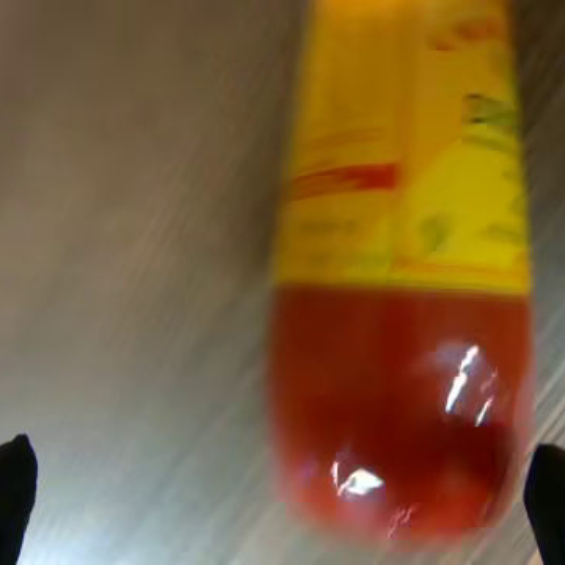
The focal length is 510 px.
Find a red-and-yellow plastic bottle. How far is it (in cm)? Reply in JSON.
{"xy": [399, 298], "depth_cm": 9.2}
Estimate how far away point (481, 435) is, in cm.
9.2
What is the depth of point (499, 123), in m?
0.099
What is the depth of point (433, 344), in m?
0.091
